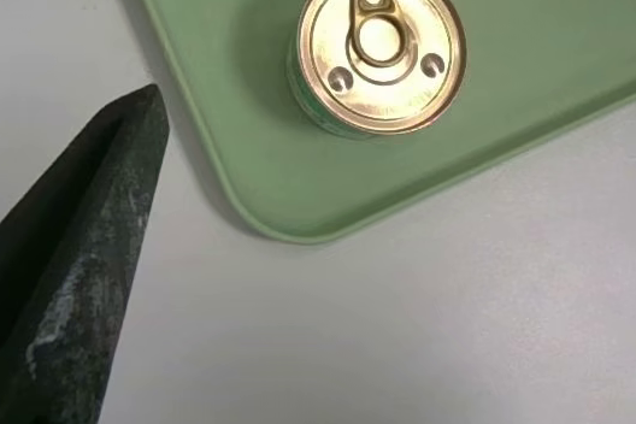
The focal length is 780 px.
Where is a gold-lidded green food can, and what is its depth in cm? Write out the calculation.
Pixel: (380, 54)
Edge pixels: (292, 48), (466, 48)
Size in pixels = 466 - 292 = 174 px
Actual size ≈ 6.6 cm
Distance from the camera = focal length * actual size / size in pixels = 780 * 6.6 / 174 = 29.6 cm
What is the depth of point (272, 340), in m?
0.301
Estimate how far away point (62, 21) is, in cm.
29.2
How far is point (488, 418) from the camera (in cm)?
32.2
